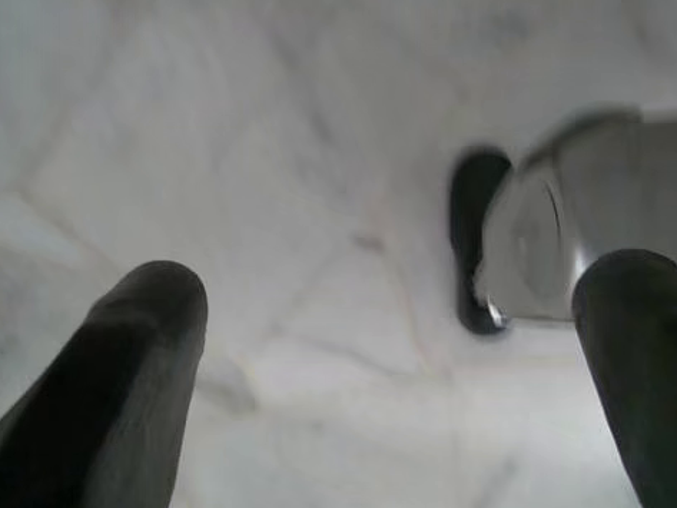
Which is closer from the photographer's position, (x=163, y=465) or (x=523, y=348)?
(x=163, y=465)

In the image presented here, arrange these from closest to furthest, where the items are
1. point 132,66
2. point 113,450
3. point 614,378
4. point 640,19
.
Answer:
point 113,450 < point 614,378 < point 640,19 < point 132,66

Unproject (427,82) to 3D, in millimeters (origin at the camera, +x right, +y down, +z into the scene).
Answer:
(85, -165, 559)

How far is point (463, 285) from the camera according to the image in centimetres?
58.6

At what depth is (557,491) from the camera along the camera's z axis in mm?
614

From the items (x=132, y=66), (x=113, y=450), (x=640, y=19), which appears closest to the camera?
(x=113, y=450)

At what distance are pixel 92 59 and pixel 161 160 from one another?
0.394 ft

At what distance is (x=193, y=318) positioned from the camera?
0.311 ft

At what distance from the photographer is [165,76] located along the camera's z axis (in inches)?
23.08

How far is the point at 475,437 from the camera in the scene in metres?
0.613

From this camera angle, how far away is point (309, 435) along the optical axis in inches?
24.88

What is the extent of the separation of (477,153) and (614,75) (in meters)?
0.146

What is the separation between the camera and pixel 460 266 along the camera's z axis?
0.584 m

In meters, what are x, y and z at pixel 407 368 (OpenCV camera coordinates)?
(0.072, 0.120, 0.608)

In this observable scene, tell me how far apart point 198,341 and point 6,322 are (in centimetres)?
65.2

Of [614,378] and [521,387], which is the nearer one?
[614,378]

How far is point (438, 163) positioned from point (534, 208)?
0.336 metres

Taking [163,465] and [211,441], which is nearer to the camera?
[163,465]

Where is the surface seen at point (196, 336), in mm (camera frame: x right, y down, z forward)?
(-23, 14, 97)

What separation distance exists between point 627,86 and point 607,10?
0.236 ft

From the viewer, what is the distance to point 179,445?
9.1 cm

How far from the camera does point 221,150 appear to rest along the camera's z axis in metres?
0.593

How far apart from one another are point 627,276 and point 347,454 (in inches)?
22.89
